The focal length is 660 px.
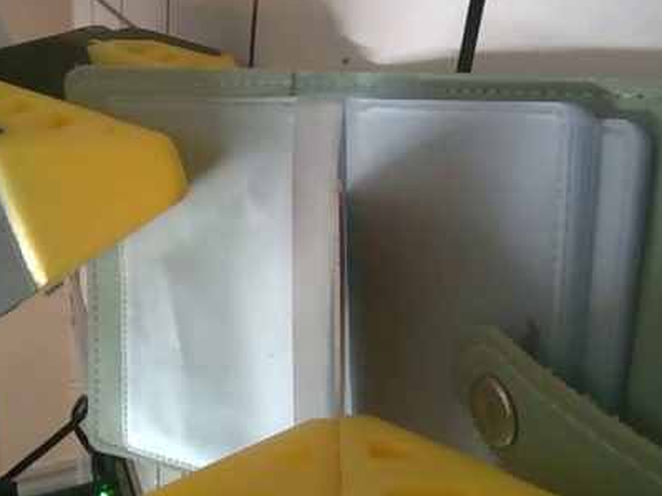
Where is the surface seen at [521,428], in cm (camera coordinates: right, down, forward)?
(2.5, 2.4, 8.7)

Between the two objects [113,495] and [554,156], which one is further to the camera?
[113,495]

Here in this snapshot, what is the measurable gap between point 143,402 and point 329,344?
2.75 inches

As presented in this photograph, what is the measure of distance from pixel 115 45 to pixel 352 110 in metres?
0.114

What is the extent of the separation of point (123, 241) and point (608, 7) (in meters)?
0.113

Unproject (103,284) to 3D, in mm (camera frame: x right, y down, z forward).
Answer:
(-54, 9, 157)

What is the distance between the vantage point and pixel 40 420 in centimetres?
79.5

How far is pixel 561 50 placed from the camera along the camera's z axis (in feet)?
0.311

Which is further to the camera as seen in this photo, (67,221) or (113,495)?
(113,495)

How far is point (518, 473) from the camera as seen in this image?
3.53 inches

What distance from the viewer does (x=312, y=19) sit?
162 mm

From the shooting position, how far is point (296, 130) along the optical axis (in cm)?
11.9

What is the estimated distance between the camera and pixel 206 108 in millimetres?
136

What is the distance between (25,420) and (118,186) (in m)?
0.756

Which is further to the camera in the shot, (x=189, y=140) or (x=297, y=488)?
(x=189, y=140)

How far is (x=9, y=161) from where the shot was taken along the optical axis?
0.130 meters

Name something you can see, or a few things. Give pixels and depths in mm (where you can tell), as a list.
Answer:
- snap strap [543, 422]: 84 mm
- clear sleeves [460, 206]

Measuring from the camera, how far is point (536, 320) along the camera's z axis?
0.296 ft
